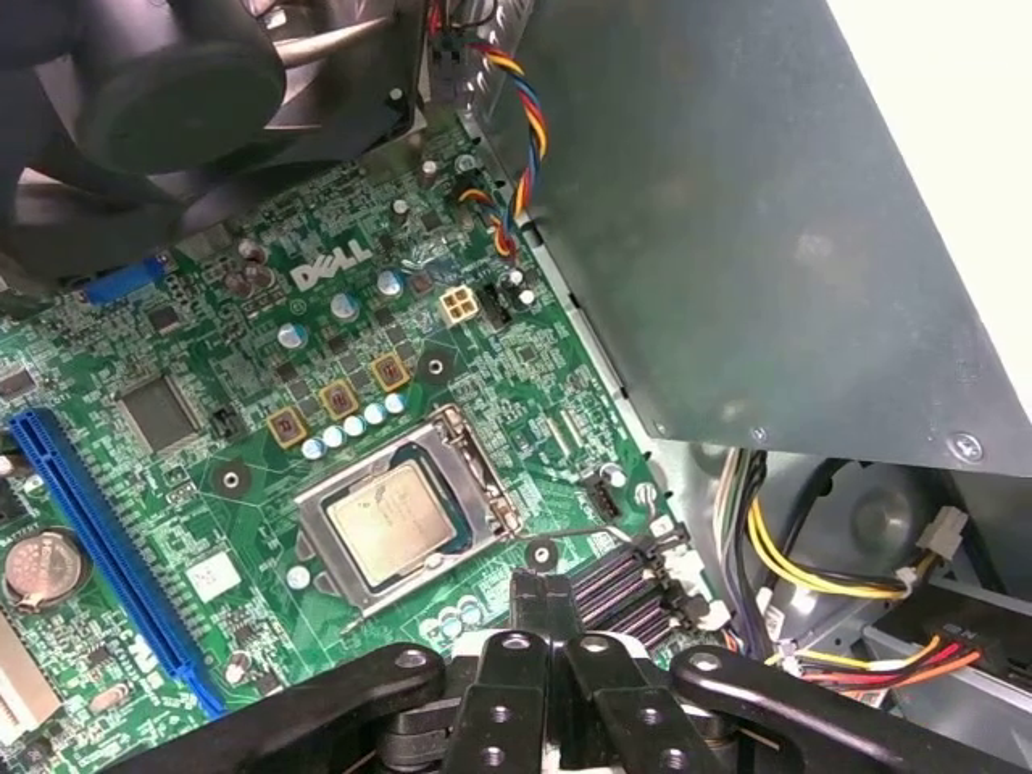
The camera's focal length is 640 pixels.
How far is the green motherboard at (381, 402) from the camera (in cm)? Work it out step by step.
Real span ≈ 16.0 cm
Edges: (130, 537), (561, 307)
Apparent span = √((561 − 130)² + (537 − 307)²) = 489 px
Distance from the camera = focal length × real span ÷ apparent span = 640 × 16.0 ÷ 489 = 20.9 cm
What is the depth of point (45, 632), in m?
0.19
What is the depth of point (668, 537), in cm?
22.4
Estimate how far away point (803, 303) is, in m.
0.13
